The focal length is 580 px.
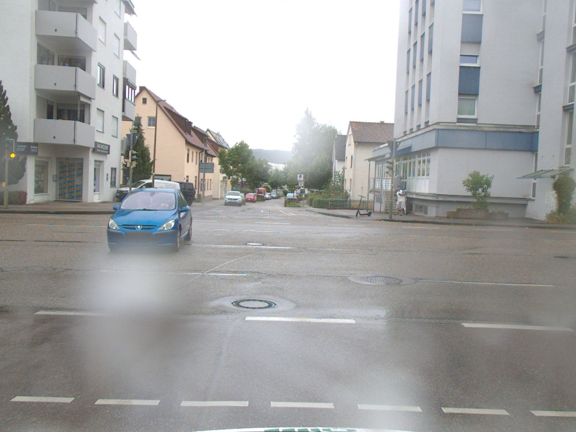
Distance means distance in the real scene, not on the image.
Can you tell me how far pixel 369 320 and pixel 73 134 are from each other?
2713 cm

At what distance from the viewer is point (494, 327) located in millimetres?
7842

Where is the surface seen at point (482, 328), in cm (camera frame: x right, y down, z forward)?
(257, 142, 773)

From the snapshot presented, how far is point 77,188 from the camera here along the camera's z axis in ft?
115

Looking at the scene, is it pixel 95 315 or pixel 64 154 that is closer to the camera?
pixel 95 315

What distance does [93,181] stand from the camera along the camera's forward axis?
1413 inches

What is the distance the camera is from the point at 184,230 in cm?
1531

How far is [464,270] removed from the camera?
12.7 metres

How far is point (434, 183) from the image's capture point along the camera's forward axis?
111 feet

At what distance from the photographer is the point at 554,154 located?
3009 cm

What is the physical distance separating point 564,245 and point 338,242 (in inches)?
286

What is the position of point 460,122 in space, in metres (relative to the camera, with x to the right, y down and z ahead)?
(9.78, -5.03, 33.11)

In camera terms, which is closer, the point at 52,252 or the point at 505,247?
the point at 52,252

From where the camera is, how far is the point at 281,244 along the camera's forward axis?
1665cm

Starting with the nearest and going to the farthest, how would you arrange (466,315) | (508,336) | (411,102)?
(508,336)
(466,315)
(411,102)

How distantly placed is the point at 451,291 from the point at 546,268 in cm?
435

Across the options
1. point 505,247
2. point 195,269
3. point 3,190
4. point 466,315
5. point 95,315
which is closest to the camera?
point 95,315

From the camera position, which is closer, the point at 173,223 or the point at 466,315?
the point at 466,315

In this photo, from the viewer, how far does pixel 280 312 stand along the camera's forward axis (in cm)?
849

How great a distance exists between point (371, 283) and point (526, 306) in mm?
2794

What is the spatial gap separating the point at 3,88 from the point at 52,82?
2.51 meters

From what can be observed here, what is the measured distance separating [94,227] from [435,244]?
11501 millimetres

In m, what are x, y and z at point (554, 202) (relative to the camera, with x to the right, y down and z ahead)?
(13.57, -0.63, 29.81)
